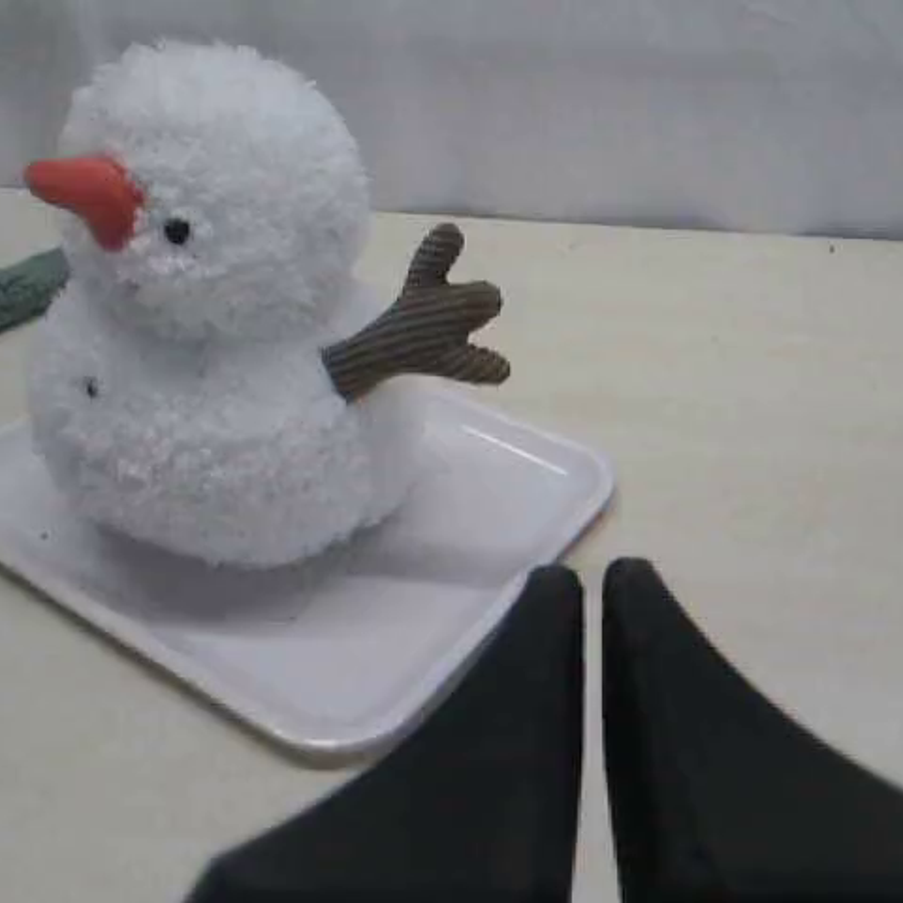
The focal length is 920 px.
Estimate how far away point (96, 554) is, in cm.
38.2
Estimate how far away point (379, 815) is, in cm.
6.3
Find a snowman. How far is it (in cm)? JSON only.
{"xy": [202, 320], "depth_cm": 31.6}
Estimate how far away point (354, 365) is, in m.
0.327
